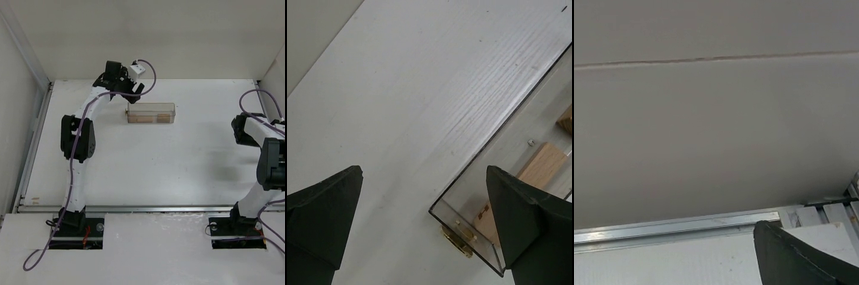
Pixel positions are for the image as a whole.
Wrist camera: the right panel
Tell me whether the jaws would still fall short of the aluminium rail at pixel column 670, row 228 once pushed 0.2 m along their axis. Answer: No
